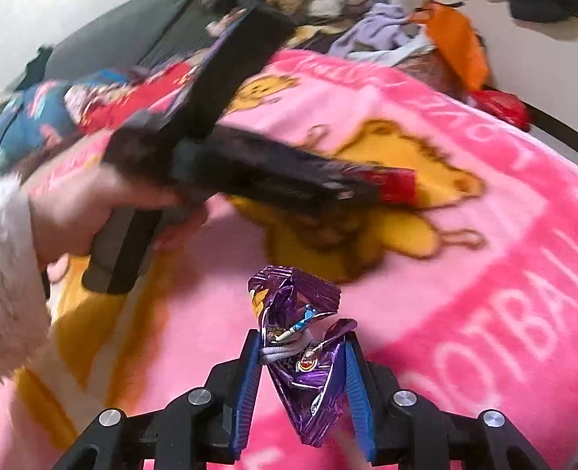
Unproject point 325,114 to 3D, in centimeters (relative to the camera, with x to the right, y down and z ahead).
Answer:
(4.4, -15.2, 35.7)

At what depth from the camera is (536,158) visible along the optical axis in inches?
8.54

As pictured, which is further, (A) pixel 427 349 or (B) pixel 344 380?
(A) pixel 427 349

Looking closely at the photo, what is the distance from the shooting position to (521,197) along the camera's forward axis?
0.657 feet

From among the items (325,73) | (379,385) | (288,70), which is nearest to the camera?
(379,385)

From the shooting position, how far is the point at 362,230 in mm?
218

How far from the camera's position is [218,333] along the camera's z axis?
7.19 inches

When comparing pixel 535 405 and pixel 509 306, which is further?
pixel 509 306

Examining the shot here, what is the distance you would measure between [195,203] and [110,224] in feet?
0.201

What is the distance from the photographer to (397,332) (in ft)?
0.508

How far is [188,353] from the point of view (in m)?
0.178

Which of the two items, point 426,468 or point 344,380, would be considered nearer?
point 426,468

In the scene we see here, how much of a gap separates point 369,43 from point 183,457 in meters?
1.489

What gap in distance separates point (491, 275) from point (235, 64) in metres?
0.195

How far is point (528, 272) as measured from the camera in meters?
0.155

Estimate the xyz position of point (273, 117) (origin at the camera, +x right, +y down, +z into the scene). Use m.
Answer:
(-0.020, -0.146, 0.358)

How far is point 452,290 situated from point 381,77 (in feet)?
1.048

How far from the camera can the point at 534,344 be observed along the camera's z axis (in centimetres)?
12.6

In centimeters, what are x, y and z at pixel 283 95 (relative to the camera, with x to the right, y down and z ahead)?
(-1.1, -22.9, 45.7)

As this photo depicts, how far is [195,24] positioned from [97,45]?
667 mm

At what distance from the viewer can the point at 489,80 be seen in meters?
1.194

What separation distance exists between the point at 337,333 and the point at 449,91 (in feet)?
5.003

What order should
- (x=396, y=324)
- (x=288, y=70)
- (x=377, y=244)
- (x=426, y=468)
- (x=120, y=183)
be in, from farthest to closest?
(x=288, y=70)
(x=377, y=244)
(x=396, y=324)
(x=120, y=183)
(x=426, y=468)
